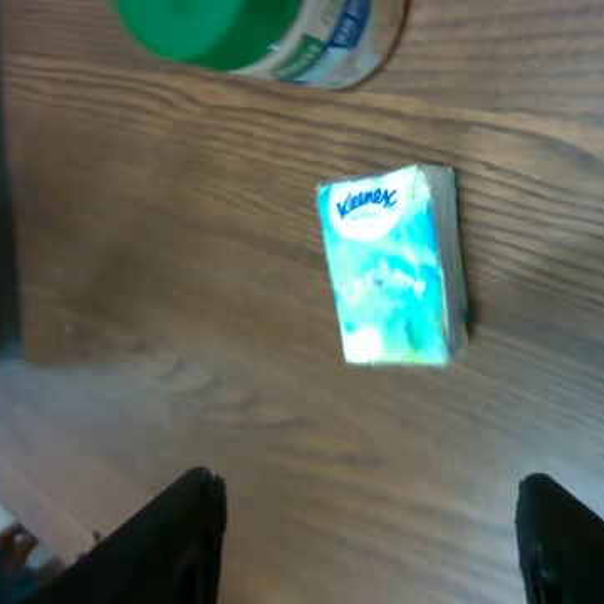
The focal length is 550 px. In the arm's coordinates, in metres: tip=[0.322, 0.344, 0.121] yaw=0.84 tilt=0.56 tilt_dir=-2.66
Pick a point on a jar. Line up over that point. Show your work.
Jar: at (311, 42)
Where the gripper would land: (563, 321)
Offset right in the picture ≈ -0.077 m
Offset up in the picture ≈ 0.096 m
Picture right, in the arm's axes = (cos(yaw), sin(yaw)) = (cos(0.84), sin(0.84)) = (0.667, 0.745)
Picture up, in the arm's axes = (-sin(yaw), cos(yaw)) = (-0.745, 0.667)
Move = offset right · picture right + offset up · picture up = -0.077 · (0.667, 0.745) + 0.096 · (-0.745, 0.667) = (-0.123, 0.007) m
Target = tip + move = (0.322, 0.344) + (-0.123, 0.007) = (0.199, 0.351) m
Length of the move = √((-0.123)² + 0.007²) = 0.123 m
Already lined up (within 0.02 m)? 0.123 ≥ 0.02, so no
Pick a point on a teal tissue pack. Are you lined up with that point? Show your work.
Teal tissue pack: at (390, 215)
Where the gripper would land: (563, 321)
Offset right in the picture ≈ -0.059 m
Offset up in the picture ≈ 0.039 m
Picture right, in the arm's axes = (cos(yaw), sin(yaw)) = (cos(0.84), sin(0.84)) = (0.667, 0.745)
Picture up, in the arm's axes = (-sin(yaw), cos(yaw)) = (-0.745, 0.667)
Move = offset right · picture right + offset up · picture up = -0.059 · (0.667, 0.745) + 0.039 · (-0.745, 0.667) = (-0.068, -0.018) m
Target = tip + move = (0.322, 0.344) + (-0.068, -0.018) = (0.254, 0.326) m
Length of the move = √((-0.068)² + (-0.018)²) = 0.070 m
Lined up (within 0.02 m)? 0.070 ≥ 0.02, so no
